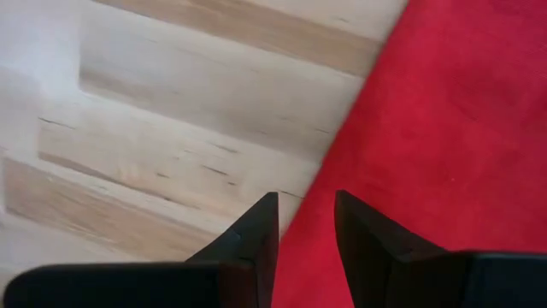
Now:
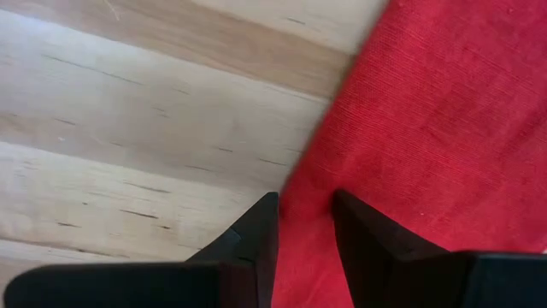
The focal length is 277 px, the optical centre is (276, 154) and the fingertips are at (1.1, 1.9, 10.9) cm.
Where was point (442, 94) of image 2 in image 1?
[461, 68]
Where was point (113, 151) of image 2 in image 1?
[201, 115]
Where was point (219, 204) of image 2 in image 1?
[275, 165]
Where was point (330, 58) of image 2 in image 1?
[366, 46]
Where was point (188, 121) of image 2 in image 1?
[260, 94]
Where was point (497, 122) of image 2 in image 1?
[517, 91]
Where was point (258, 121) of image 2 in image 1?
[310, 95]
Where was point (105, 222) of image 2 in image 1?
[188, 176]
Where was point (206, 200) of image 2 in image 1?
[265, 161]
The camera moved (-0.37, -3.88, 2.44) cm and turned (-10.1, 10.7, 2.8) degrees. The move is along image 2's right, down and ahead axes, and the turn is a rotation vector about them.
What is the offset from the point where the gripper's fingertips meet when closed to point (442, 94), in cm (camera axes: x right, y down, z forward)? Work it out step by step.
Match in image 1: (461, 68)
Lens distortion: small
With the camera's turn undone = (461, 68) rotated by (10.1, -10.7, -2.8) degrees = (399, 15)
Parallax in y = 15 − 94 = -79 px
Pixels from centre = 15 − 154 = -139 px
Depth = (focal length × move down − pixels from centre × move ahead) / parallax = (277 × (-3.88) − (-139) × 2.44) / (-79) = (-1074.76 − (-339.16)) / (-79) = -735.6 / (-79) = 9.3 cm
Right of the camera = (x − centre x) × depth / focal length = (442 − 276) × 9.3 / 277 = 5.6 cm
Down from the camera = (y − centre y) × depth / focal length = (94 − 154) × 9.3 / 277 = -2.0 cm
Offset = (right, down, depth) − fingertips = (5.6, -2.0, 9.3) − (1.1, 1.9, 10.9) = (4.5, -3.9, -1.6) cm
Between the fingers? no
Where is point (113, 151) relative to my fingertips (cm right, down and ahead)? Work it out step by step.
Match in image 1: (201, 115)
Lens distortion: small
With the camera's turn undone = (201, 115) rotated by (10.1, -10.7, -2.8) degrees = (134, 64)
Parallax in y = 64 − 151 = -87 px
Pixels from centre = 64 − 154 = -90 px
Depth = (focal length × move down − pixels from centre × move ahead) / parallax = (277 × (-3.88) − (-90) × 2.44) / (-87) = (-1074.76 − (-219.6)) / (-87) = -855.16 / (-87) = 9.8 cm
Right of the camera = (x − centre x) × depth / focal length = (113 − 276) × 9.8 / 277 = -5.8 cm
Down from the camera = (y − centre y) × depth / focal length = (151 − 154) × 9.8 / 277 = -0.1 cm
Offset = (right, down, depth) − fingertips = (-5.8, -0.1, 9.8) − (1.1, 1.9, 10.9) = (-6.9, -2.0, -1.1) cm
Between the fingers? no
